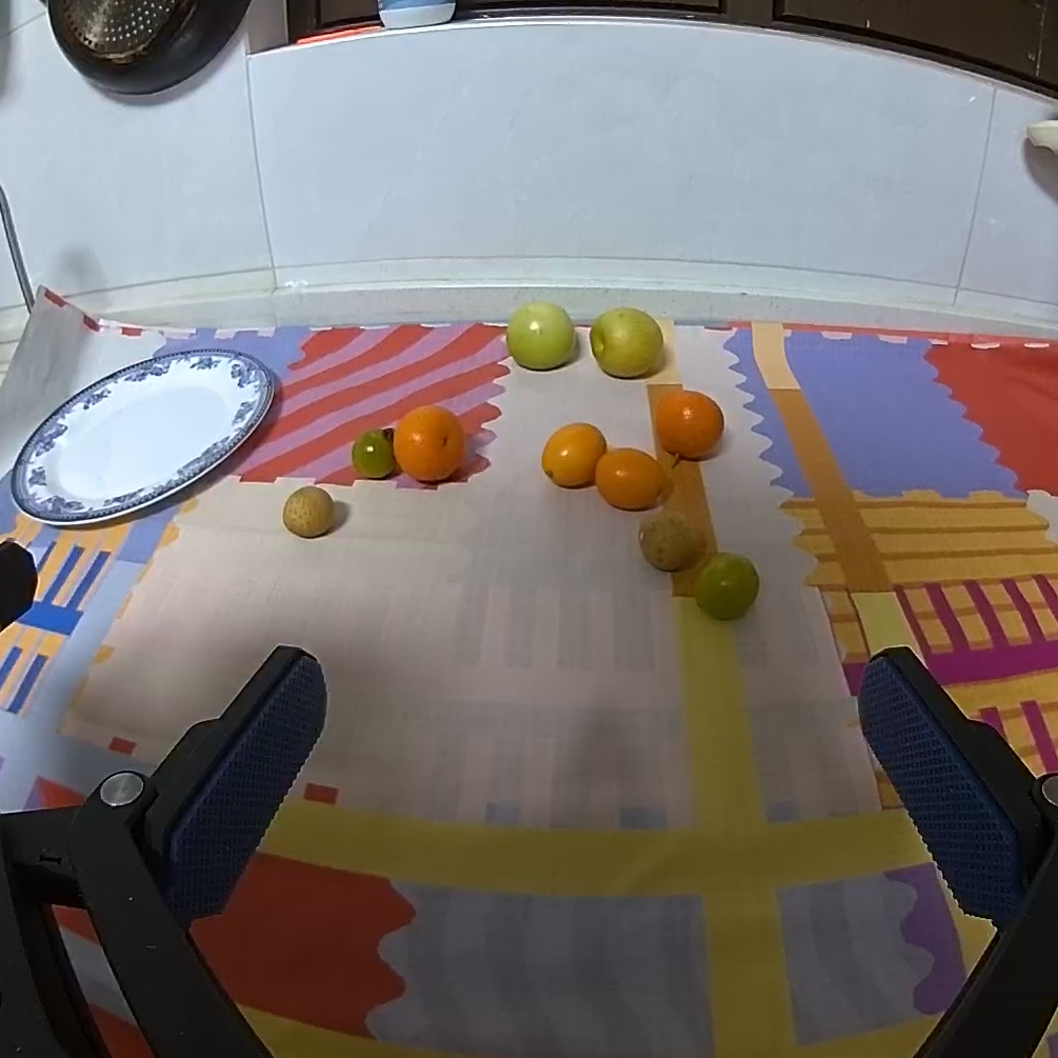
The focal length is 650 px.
Operator: To put the green apple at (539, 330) at the tan round fruit at (311, 511), which way in the frame must it move? Answer with up or down.
Robot: Down.
Operator: Please state how far the blue-and-white patterned plate at (153, 424) has to travel left/right, up/down and forward/back, in directions relative to the camera, to get to the green apple at (539, 330). Use mm.
Robot: Right 285 millimetres; up 64 millimetres; forward 48 millimetres.
Operator: Relative to the green apple, tell me if the tan round fruit at (311, 511) is right or left in the image.
Robot: Left.
